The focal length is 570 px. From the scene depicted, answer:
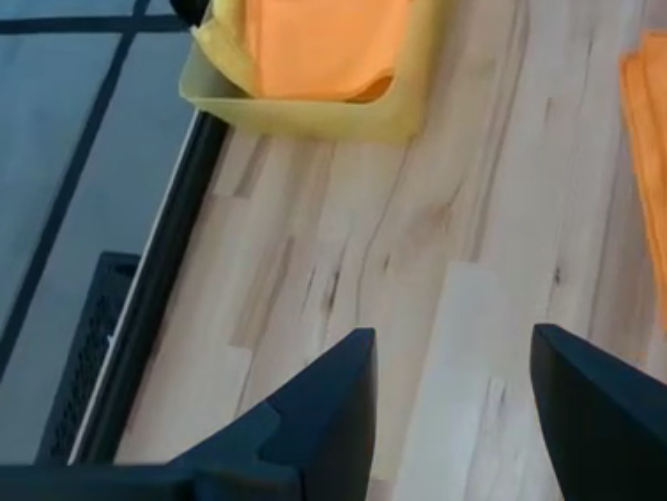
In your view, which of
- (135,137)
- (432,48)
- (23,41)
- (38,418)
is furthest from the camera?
(23,41)

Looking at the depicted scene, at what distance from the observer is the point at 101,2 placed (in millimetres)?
2258

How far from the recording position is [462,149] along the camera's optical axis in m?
0.403

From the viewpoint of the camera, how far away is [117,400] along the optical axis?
1.515 ft

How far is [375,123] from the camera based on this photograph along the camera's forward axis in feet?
1.321

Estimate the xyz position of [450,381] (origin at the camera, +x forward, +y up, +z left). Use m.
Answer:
(0.357, -0.083, -0.075)

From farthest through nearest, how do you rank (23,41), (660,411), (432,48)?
1. (23,41)
2. (432,48)
3. (660,411)

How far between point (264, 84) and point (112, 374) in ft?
0.835

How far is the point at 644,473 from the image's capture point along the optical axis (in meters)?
0.062

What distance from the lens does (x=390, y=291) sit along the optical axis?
0.396 m

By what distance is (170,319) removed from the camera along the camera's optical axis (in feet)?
1.565

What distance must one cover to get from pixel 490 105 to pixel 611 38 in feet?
0.306

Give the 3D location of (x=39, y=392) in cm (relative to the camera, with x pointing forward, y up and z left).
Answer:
(173.3, -40.5, 83.3)

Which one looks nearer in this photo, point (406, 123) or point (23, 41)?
point (406, 123)

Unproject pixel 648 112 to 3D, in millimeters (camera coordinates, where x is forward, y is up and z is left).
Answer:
(343, 88, -200)

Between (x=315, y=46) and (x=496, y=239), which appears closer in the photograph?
(x=496, y=239)

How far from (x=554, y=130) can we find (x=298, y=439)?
362mm

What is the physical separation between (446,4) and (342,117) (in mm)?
128

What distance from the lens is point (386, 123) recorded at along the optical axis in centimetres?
40.0

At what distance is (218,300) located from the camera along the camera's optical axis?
1.514 feet

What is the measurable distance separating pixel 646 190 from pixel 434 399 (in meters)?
0.185

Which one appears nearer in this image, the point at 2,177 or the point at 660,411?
the point at 660,411

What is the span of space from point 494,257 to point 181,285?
0.842 ft
